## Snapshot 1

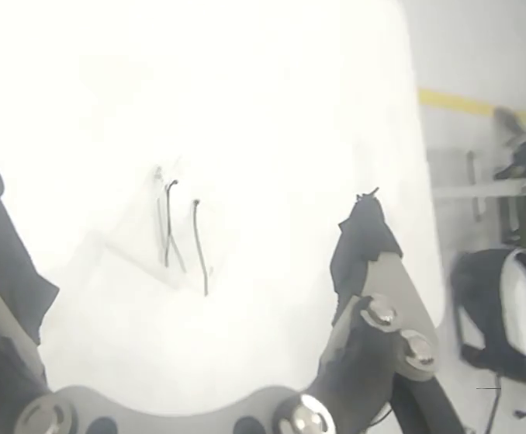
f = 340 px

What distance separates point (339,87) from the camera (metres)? Judging by eye, point (339,87) is 0.538 m from the camera.
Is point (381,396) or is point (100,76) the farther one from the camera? Looking at point (381,396) and point (100,76), the one further back is point (100,76).
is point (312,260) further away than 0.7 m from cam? No
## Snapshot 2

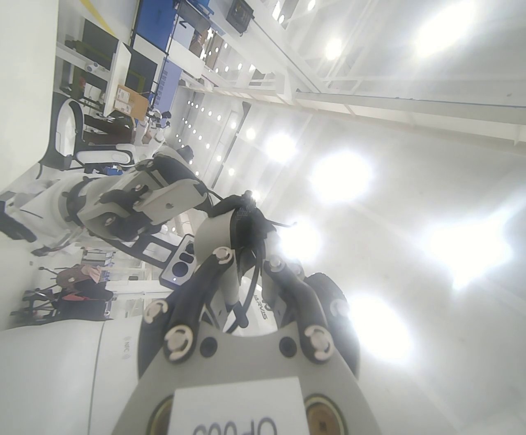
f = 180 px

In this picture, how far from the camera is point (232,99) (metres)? Relative to the camera, point (232,99) sits at a depth of 6.428 m.
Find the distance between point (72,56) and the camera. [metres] The photo places point (72,56) at a depth of 1.386 m.
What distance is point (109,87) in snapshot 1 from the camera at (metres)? Along the camera's viewing axis, point (109,87) in snapshot 1 is 0.282 m out.
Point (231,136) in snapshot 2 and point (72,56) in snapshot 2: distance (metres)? The distance from point (231,136) in snapshot 2 to point (72,56) in snapshot 2 is 5.137 m.
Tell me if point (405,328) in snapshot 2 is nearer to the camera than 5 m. Yes
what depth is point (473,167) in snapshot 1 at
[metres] Point (473,167) in snapshot 1 has a depth from the camera of 2.801 m.
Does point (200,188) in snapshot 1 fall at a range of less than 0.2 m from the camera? No
